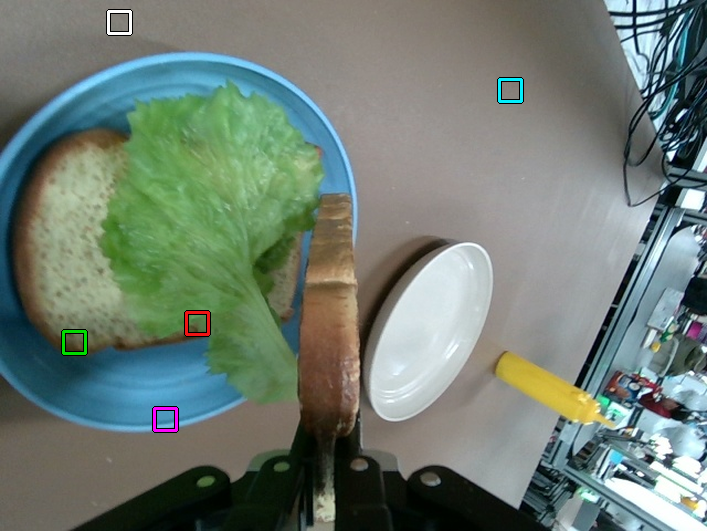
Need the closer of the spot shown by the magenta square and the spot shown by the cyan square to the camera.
That would be the spot shown by the magenta square.

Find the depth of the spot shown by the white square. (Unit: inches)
Roughly 7.2 in.

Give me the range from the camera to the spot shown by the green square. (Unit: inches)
The spot shown by the green square sits about 7.9 in away.

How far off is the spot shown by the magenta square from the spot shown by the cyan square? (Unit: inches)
About 16.6 in apart.

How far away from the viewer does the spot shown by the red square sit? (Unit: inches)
I'd say 7.2 in.

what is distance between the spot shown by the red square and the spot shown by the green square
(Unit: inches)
Somewhere around 2.7 in.

